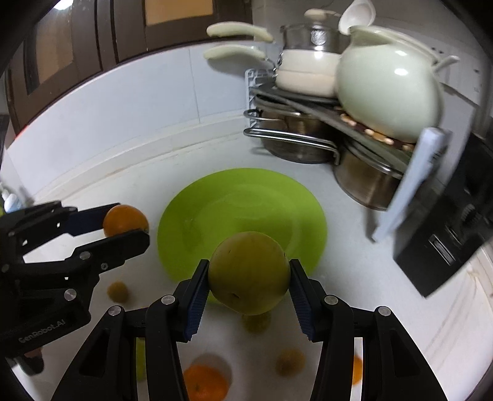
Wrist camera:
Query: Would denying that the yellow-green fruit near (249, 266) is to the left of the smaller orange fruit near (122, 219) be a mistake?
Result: no
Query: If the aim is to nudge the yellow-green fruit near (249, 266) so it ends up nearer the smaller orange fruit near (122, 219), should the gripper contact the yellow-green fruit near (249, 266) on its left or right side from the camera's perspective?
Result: right
